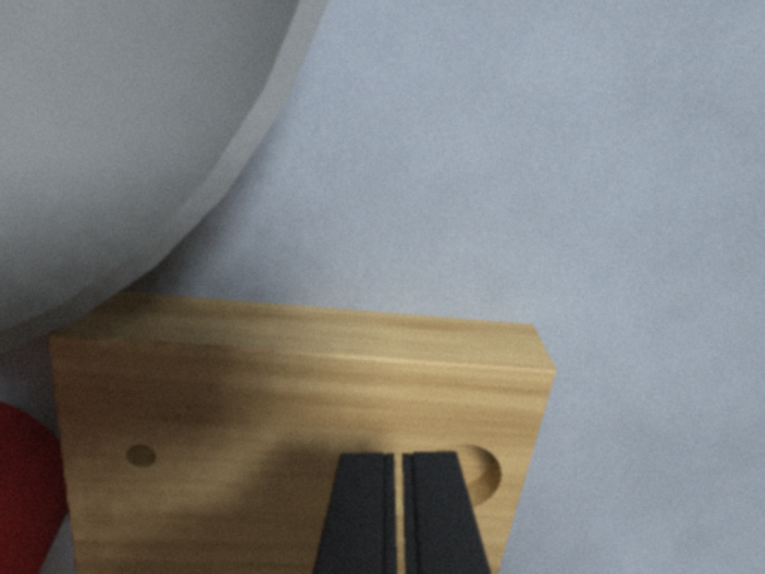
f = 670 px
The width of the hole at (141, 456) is 0.6 cm.
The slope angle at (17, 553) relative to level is 90 deg.
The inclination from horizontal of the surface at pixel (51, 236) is 52 deg.
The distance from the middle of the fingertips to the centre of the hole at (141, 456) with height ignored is 5.0 cm.
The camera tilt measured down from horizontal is 63 deg.
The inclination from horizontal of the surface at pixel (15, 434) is 90 deg.
